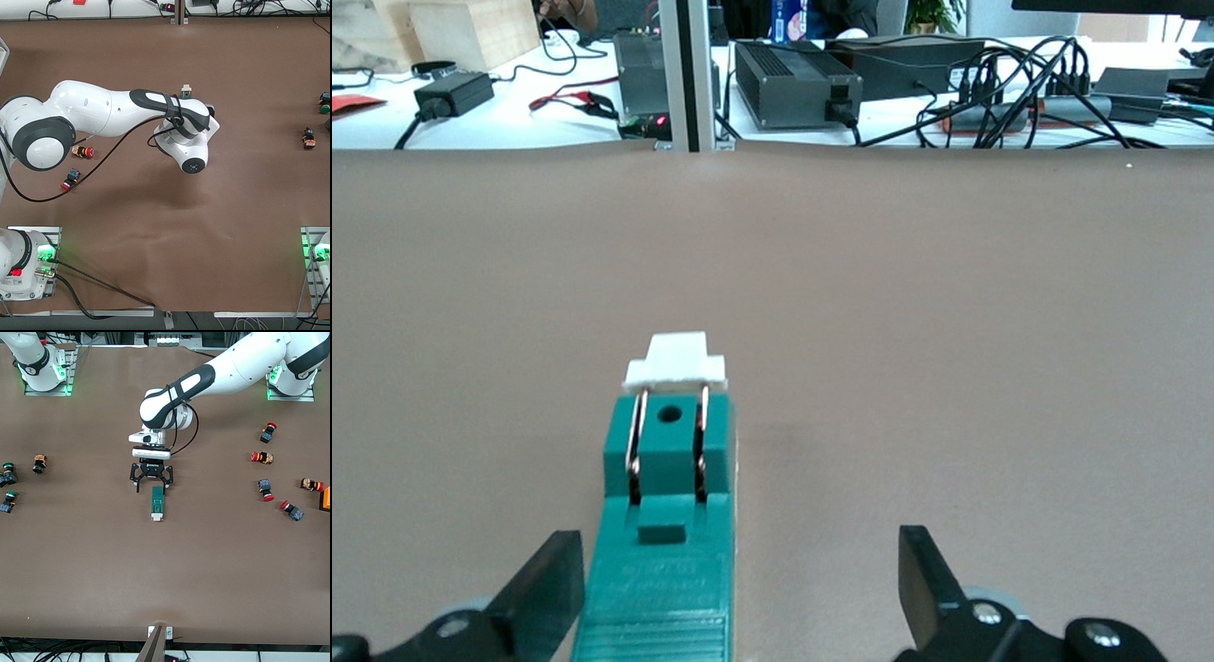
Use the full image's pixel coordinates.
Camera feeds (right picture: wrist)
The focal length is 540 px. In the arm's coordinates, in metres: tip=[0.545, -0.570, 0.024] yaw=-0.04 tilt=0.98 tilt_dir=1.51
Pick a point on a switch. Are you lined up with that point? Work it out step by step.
Switch: at (663, 554)
Where the gripper would land if lowered vertically: (746, 586)
Gap right in the image ≈ -0.023 m
Gap up in the image ≈ -0.006 m (as if seen from straight overhead; perspective puts the point's pixel above the landing spot)
Image right, in the arm's axes = (cos(yaw), sin(yaw)) = (cos(-0.04), sin(-0.04)) = (0.999, -0.040)
Image up, in the arm's axes = (-sin(yaw), cos(yaw)) = (0.040, 0.999)
Move = gap right × image right + gap up × image up = -0.023 × (0.999, -0.040) + (-0.006) × (0.040, 0.999) = (-0.023, -0.005) m
New position = tip + move = (0.545, -0.570) + (-0.023, -0.005) = (0.522, -0.575) m
Distance to move = √((-0.023)² + (-0.005)²) = 0.024 m
Lined up (within 0.02 m)? 0.024 ≥ 0.02, so no
